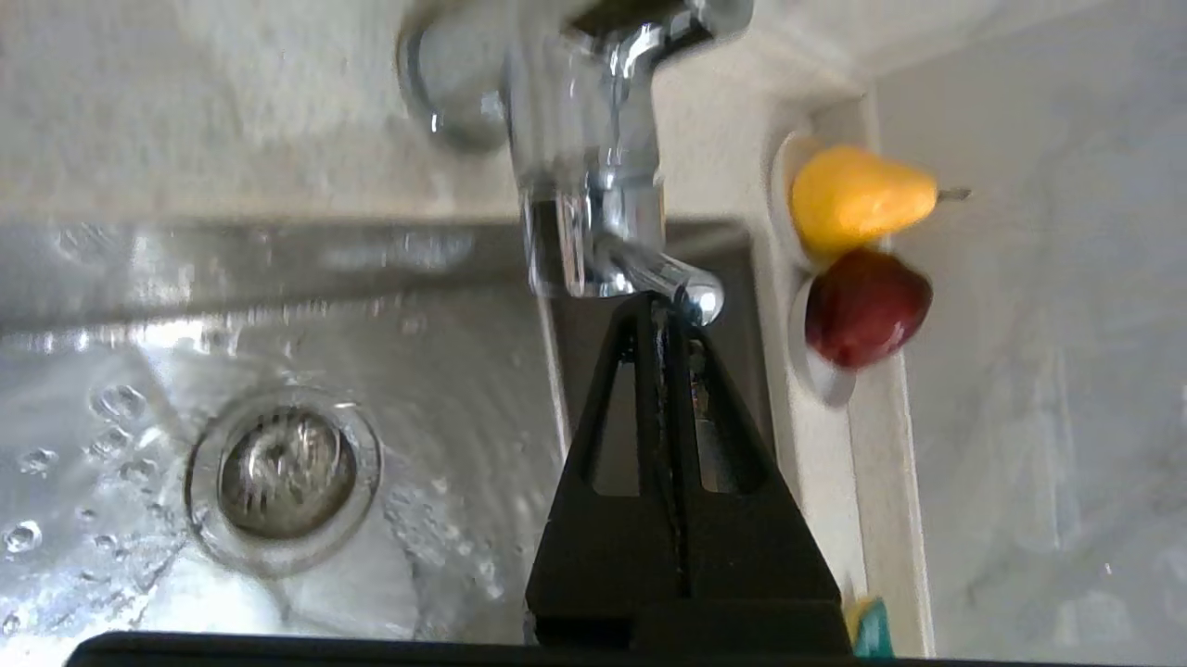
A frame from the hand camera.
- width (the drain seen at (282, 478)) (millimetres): 119
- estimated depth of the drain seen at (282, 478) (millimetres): 394
